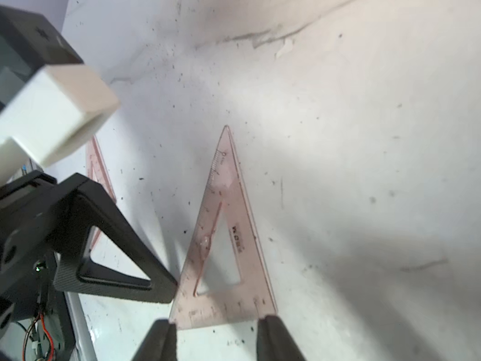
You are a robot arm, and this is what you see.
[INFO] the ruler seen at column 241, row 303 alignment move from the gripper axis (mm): 12 right, then 35 down
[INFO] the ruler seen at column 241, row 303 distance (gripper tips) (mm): 54
